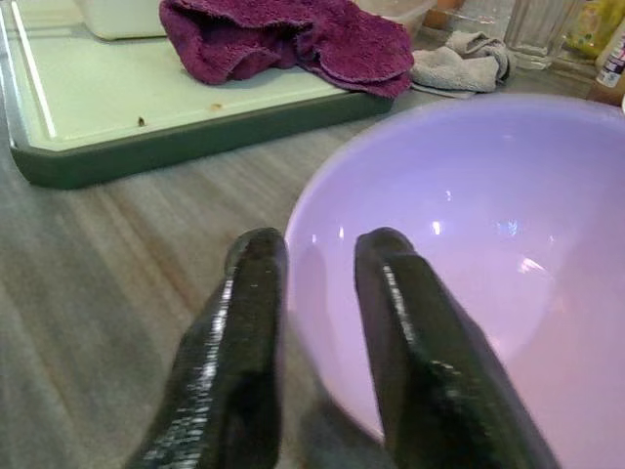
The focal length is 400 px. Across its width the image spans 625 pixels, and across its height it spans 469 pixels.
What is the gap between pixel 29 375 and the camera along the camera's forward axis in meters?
0.148

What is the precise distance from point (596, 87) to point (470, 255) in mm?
334

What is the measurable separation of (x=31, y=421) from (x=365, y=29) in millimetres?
343

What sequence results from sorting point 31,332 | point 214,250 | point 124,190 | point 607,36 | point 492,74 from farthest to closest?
point 607,36
point 492,74
point 124,190
point 214,250
point 31,332

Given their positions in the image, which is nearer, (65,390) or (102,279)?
(65,390)

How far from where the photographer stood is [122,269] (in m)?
0.190

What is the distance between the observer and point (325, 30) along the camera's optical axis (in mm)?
334

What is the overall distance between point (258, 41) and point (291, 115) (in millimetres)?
75

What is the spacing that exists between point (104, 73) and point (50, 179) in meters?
0.132

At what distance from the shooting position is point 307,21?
31.7 centimetres

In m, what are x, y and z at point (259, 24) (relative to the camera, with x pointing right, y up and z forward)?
(-0.042, 0.158, 0.307)

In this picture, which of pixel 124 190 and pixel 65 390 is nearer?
pixel 65 390

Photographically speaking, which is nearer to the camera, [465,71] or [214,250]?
[214,250]

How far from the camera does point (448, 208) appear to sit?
16.7cm

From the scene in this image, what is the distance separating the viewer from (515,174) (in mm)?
157

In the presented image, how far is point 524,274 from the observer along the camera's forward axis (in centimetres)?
15.9

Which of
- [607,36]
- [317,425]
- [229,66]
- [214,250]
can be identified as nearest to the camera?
[317,425]

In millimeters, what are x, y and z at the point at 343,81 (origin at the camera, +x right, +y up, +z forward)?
(24, 116, 314)

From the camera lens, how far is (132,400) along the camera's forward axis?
14.3 centimetres

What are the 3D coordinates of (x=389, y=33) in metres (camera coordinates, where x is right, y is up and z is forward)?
(0.064, 0.163, 0.331)

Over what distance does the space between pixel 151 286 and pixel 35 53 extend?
0.299 m

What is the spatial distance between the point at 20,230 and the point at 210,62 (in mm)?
174

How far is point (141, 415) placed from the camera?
138 millimetres
